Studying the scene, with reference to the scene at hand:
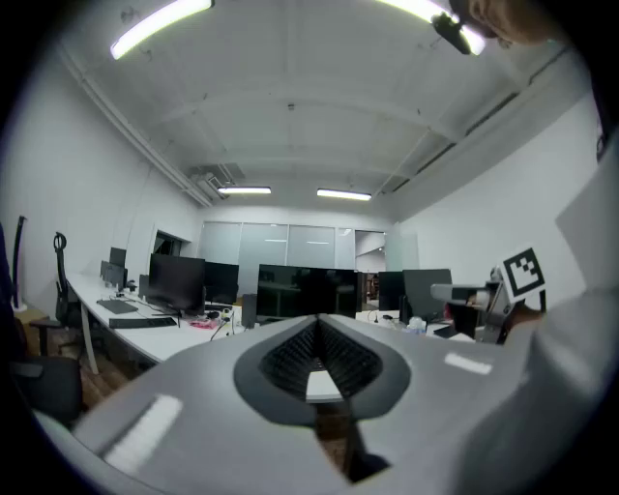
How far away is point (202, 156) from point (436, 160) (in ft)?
16.448

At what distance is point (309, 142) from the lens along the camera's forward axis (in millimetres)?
2472

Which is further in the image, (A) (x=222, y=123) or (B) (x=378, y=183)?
(B) (x=378, y=183)

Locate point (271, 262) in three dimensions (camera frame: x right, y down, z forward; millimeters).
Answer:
(-923, 379, 3262)

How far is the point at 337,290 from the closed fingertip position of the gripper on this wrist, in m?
0.785

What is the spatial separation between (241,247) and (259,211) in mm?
1014

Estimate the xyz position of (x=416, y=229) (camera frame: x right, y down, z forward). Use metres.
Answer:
(2.330, -0.366, 2.834)

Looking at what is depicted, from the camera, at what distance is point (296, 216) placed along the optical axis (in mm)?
3533

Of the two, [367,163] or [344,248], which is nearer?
[367,163]

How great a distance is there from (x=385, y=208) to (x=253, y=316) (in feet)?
13.413

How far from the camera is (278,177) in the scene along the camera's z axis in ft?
11.829

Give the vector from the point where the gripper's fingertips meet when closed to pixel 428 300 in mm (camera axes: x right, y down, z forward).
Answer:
(885, 361, 788)

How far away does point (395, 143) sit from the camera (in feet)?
7.388

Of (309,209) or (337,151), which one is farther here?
(309,209)

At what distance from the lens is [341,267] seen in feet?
11.159

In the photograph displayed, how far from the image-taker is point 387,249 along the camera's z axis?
337.1cm

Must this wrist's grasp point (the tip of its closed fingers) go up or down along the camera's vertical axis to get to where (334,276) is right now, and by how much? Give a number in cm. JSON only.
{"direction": "down", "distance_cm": 13.4}

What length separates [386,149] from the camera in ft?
8.007

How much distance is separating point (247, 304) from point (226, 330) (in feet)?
0.750

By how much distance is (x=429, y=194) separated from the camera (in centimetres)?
249.0

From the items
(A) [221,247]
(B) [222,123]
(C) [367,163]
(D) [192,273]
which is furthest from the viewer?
(A) [221,247]

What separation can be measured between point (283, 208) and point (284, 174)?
0.896 meters

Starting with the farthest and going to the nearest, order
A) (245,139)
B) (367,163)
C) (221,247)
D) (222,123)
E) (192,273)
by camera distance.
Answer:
1. (221,247)
2. (367,163)
3. (245,139)
4. (222,123)
5. (192,273)

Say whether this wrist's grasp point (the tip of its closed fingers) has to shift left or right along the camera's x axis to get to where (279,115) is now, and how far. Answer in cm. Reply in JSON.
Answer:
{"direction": "left", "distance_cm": 53.6}

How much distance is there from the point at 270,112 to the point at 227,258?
310.8 centimetres

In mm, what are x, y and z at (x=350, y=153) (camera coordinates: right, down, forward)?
(810, -1934, 2684)

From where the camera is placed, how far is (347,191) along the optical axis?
9.290 feet
